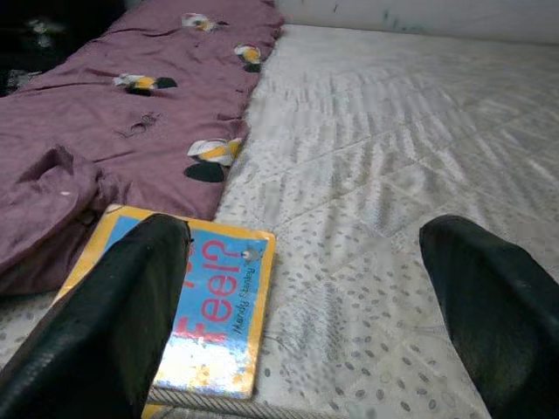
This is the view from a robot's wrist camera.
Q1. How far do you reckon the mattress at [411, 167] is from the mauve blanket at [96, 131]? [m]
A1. around 0.507 meters

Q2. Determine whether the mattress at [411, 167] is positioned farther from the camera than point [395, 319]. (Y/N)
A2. Y

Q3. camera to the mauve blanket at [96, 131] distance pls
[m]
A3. around 0.574 meters

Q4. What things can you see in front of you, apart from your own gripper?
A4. A book, a purple blanket, a mattress and a wall

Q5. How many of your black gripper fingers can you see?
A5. Two

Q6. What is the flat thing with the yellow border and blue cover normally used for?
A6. Reading

